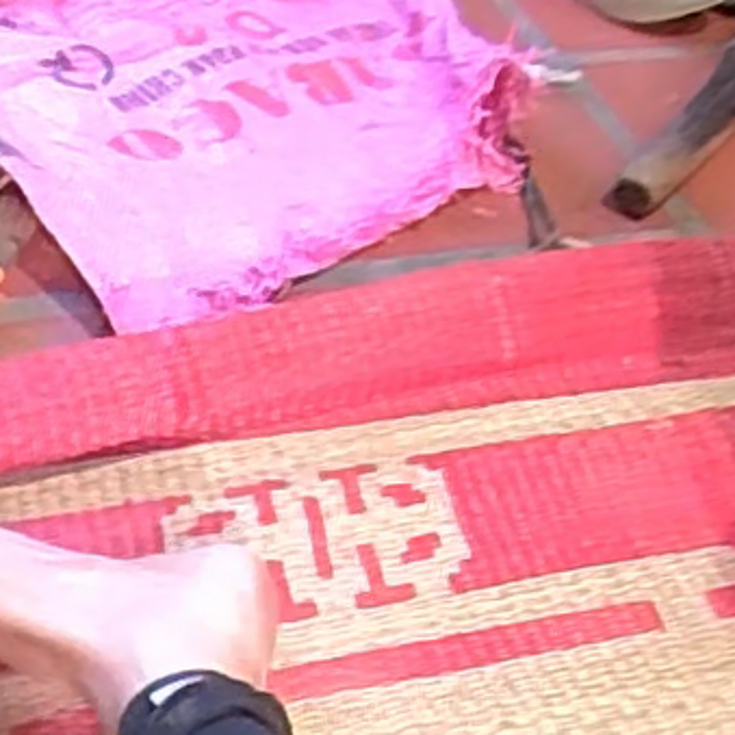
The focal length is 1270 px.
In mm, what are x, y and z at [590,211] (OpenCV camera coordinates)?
(146, -102, 834)

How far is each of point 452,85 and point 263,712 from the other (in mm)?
515

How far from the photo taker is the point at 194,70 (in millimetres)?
844

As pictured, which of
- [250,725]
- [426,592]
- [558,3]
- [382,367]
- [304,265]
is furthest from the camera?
[558,3]

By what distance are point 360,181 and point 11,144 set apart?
21.8cm

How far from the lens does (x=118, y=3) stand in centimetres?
92.2

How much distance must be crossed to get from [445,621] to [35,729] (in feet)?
0.608

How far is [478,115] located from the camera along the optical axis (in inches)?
32.19

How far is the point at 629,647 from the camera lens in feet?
1.928

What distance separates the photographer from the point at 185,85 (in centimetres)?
83.7

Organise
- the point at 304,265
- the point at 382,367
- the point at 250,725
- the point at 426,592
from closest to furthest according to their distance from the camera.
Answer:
the point at 250,725 → the point at 426,592 → the point at 382,367 → the point at 304,265

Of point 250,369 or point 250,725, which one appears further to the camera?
point 250,369

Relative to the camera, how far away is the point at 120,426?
0.617m

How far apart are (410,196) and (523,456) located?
217 millimetres

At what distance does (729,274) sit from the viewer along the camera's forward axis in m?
0.737

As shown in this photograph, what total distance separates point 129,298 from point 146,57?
0.787 ft

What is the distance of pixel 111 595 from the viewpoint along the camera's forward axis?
1.641 ft

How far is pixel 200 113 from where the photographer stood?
2.714 feet

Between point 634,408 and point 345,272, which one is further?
point 345,272

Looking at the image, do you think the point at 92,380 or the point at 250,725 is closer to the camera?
the point at 250,725

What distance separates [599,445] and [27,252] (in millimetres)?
341

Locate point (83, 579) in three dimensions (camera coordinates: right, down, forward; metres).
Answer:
(-0.113, 0.085, 0.509)

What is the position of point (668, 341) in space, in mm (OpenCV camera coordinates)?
(170, -15, 724)
